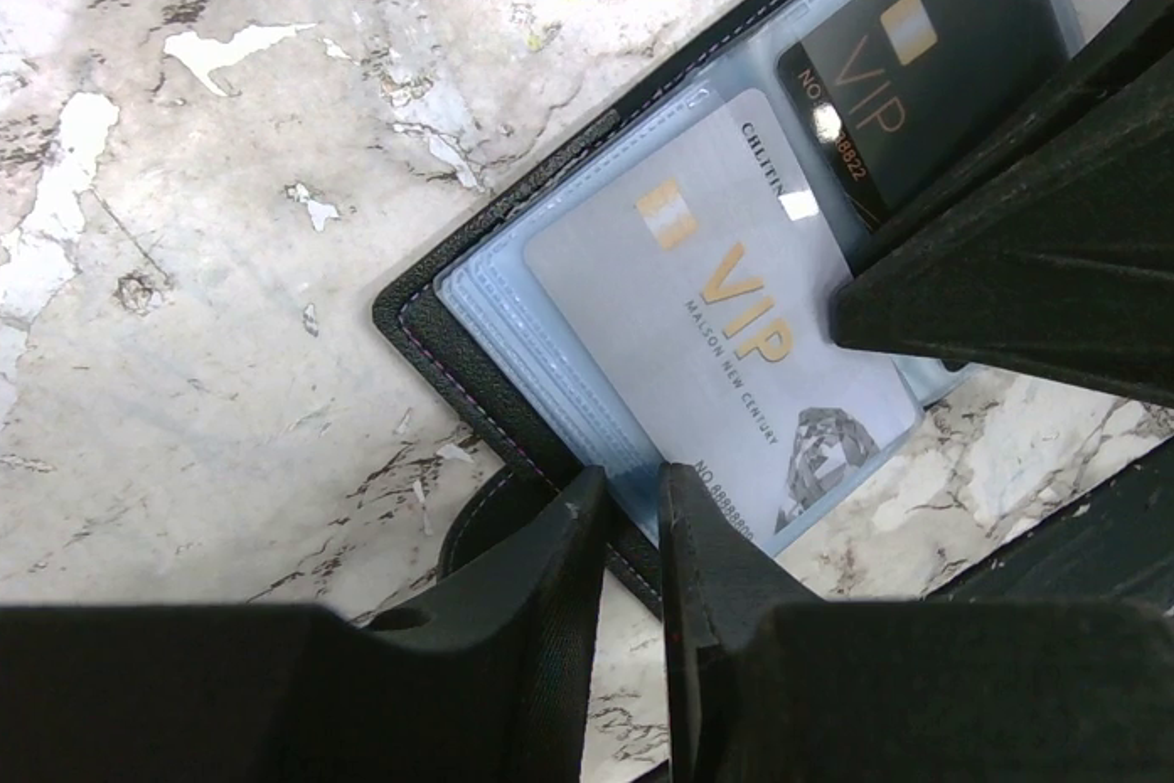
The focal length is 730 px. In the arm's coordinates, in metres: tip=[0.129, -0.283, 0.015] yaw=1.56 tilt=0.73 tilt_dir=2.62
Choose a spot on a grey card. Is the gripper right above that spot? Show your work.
Grey card: at (689, 268)
Where the gripper would land: (633, 478)
Error right in the picture ≈ 0.012 m
Error up in the picture ≈ 0.042 m
Picture right, in the arm's axes = (cos(yaw), sin(yaw)) = (cos(1.56), sin(1.56)) = (0.011, 1.000)
Picture up, in the arm's axes = (-sin(yaw), cos(yaw)) = (-1.000, 0.011)
Move = error right * picture right + error up * picture up = 0.012 * (0.011, 1.000) + 0.042 * (-1.000, 0.011) = (-0.042, 0.012) m
Target = tip + move = (0.129, -0.283) + (-0.042, 0.012) = (0.087, -0.271) m
Distance to move = sqrt((-0.042)^2 + 0.012^2) = 0.044 m
Lined up (within 0.02 m)? 0.044 >= 0.02, so no
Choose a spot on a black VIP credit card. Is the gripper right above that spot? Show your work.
Black VIP credit card: at (922, 63)
Where the gripper would land: (633, 478)
Error right in the picture ≈ 0.063 m
Error up in the picture ≈ 0.083 m
Picture right, in the arm's axes = (cos(yaw), sin(yaw)) = (cos(1.56), sin(1.56)) = (0.011, 1.000)
Picture up, in the arm's axes = (-sin(yaw), cos(yaw)) = (-1.000, 0.011)
Move = error right * picture right + error up * picture up = 0.063 * (0.011, 1.000) + 0.083 * (-1.000, 0.011) = (-0.082, 0.064) m
Target = tip + move = (0.129, -0.283) + (-0.082, 0.064) = (0.047, -0.219) m
Distance to move = sqrt((-0.082)^2 + 0.064^2) = 0.104 m
Lined up (within 0.02 m)? 0.104 >= 0.02, so no
